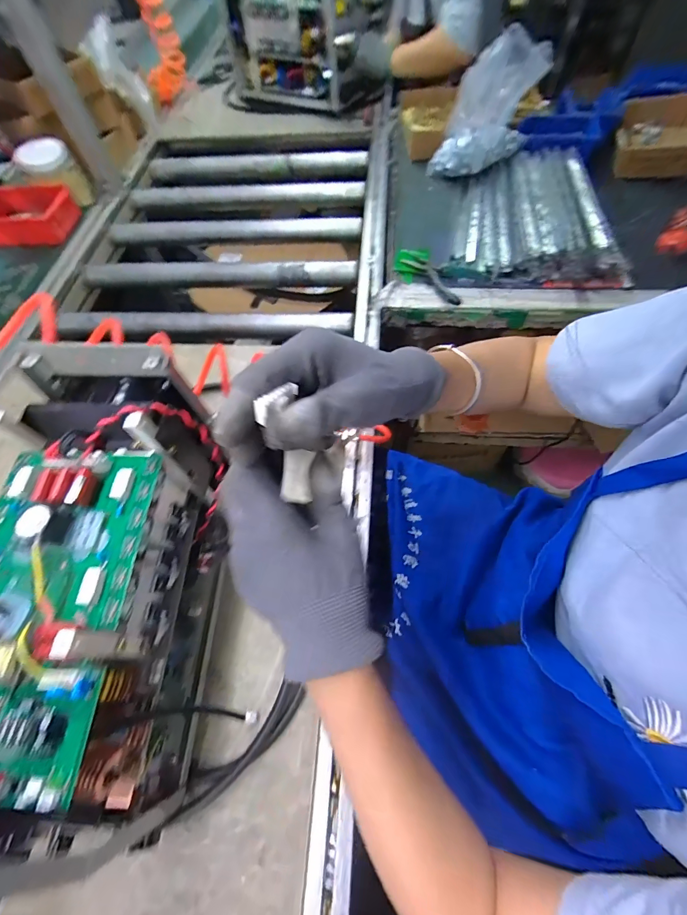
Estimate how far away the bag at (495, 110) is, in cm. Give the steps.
Opposite edges: (519, 23), (459, 177)
Physical span ≈ 31.8 cm
Span in pixels = √((519 - 459)² + (177 - 23)²) = 165 px
Focal length ≈ 380 px
Depth = focal length · physical span / span in pixels = 380 · 31.8 / 165 = 73.2 cm
